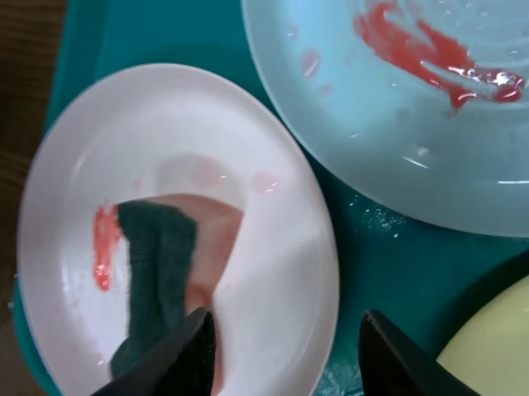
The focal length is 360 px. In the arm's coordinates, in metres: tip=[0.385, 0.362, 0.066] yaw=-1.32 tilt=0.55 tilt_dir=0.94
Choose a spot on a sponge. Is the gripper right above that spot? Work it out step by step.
Sponge: at (154, 274)
Spot straight below the gripper: (331, 282)
Gap right in the image ≈ -0.072 m
Gap up in the image ≈ 0.001 m
Image right, in the arm's axes = (cos(yaw), sin(yaw)) = (cos(-1.32), sin(-1.32)) = (0.248, -0.969)
Image up, in the arm's axes = (-sin(yaw), cos(yaw)) = (0.969, 0.248)
Move = gap right · image right + gap up · image up = -0.072 · (0.248, -0.969) + 0.001 · (0.969, 0.248) = (-0.017, 0.070) m
Goal = tip + move = (0.385, 0.362) + (-0.017, 0.070) = (0.368, 0.432) m
Length of the move = √((-0.017)² + 0.070²) = 0.072 m
Lined up (within 0.02 m)? 0.072 ≥ 0.02, so no
